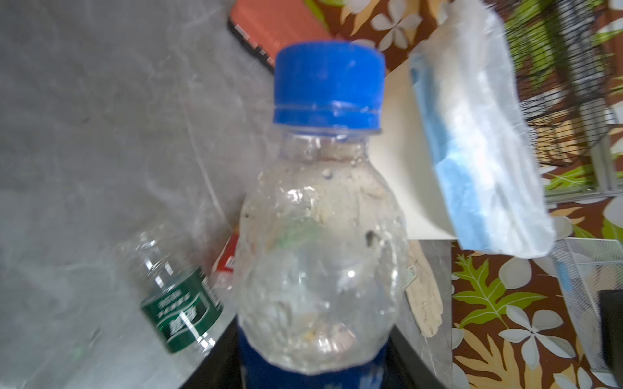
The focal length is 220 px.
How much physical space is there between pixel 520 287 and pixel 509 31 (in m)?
0.66

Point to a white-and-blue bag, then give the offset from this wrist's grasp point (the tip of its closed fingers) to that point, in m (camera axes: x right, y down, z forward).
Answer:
[478,141], offset (0.130, -0.088, 0.074)

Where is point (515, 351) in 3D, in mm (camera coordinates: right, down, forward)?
(573, 415, 611)

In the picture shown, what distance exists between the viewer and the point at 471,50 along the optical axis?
171 millimetres

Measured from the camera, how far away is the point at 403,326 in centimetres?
53.2

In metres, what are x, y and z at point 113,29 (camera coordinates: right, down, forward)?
(-0.255, -0.197, 0.283)

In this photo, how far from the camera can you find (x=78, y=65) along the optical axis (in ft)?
0.84

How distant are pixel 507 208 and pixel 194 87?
0.41 meters

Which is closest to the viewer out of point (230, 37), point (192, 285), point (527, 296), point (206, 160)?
point (192, 285)

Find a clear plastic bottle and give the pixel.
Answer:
(320, 242)

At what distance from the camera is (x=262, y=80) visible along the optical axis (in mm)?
415

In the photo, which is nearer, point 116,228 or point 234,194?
point 116,228

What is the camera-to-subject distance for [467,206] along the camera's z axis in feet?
0.64

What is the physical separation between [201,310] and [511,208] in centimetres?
30.6

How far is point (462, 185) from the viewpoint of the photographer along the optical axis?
0.18 meters

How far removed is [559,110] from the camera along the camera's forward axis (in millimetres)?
501

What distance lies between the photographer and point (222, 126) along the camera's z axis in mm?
347

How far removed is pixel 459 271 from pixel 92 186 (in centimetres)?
102.0
